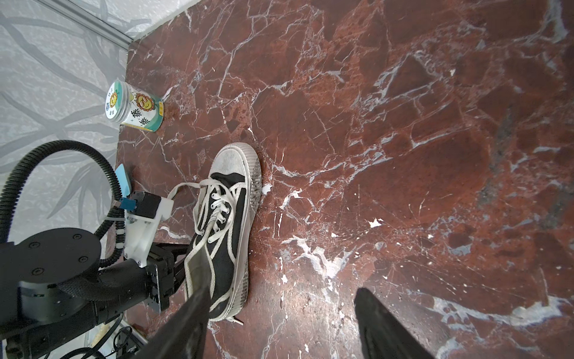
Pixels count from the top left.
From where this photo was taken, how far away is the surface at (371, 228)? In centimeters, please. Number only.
23.4
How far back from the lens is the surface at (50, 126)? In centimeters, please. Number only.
53.0
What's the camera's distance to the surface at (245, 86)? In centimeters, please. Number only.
35.3
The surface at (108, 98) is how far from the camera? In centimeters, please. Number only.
44.3
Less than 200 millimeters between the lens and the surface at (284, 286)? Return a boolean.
False
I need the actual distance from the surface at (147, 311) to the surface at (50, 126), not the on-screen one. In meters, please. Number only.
0.515
